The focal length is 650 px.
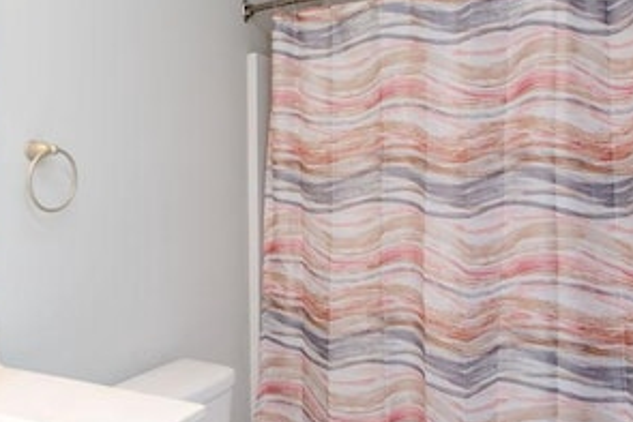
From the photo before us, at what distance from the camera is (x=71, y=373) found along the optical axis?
1.63 meters

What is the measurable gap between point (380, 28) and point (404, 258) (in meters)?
0.78

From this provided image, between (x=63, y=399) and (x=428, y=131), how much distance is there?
1.45m

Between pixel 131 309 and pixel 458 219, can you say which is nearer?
pixel 131 309

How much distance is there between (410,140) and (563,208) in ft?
1.67

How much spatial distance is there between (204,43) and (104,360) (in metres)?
1.10

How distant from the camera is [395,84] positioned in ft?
7.32

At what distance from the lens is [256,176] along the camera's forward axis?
247 centimetres

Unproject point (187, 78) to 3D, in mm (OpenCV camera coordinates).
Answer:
(-428, -436, 2105)

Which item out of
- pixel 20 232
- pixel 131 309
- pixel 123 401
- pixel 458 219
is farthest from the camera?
pixel 458 219

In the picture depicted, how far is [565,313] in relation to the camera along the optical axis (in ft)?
6.77

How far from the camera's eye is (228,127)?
2.35m

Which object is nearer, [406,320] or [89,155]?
[89,155]

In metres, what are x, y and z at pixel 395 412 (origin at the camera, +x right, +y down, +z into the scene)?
(0.26, 0.69, 2.29)

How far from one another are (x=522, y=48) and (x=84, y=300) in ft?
4.91

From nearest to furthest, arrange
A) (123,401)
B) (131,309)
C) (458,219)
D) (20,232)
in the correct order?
(123,401), (20,232), (131,309), (458,219)

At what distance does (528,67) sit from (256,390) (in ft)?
4.85

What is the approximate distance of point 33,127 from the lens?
1491 mm

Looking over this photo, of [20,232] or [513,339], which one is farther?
[513,339]

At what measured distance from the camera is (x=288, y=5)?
2533 millimetres

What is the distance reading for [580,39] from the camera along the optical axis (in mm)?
2050

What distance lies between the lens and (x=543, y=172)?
2.07 m

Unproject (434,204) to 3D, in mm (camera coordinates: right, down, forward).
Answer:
(373, -22, 2187)
